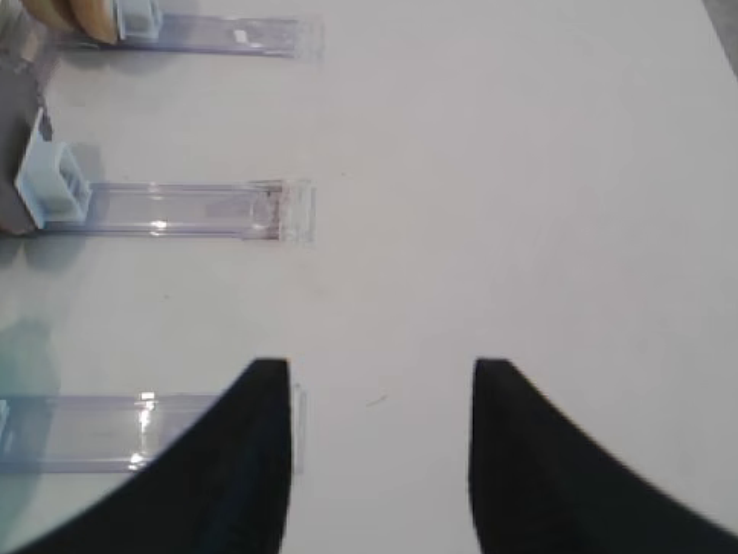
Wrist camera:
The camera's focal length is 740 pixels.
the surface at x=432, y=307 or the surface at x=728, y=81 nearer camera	The surface at x=432, y=307
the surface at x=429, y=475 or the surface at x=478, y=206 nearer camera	The surface at x=429, y=475
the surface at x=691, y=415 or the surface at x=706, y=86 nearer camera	The surface at x=691, y=415
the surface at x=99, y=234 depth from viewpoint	36.2 centimeters
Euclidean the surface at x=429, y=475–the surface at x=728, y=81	32.8 centimeters
